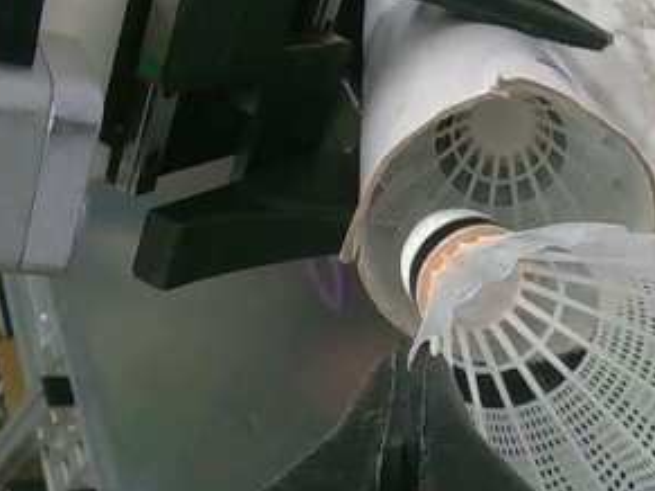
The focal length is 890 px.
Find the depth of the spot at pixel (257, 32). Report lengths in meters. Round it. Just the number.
0.24

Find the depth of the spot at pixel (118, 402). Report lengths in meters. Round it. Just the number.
0.79

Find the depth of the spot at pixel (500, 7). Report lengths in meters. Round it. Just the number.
0.24

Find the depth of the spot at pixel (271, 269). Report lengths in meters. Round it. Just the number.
0.64

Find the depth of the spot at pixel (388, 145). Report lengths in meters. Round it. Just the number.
0.19

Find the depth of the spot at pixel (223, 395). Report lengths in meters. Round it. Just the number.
0.67

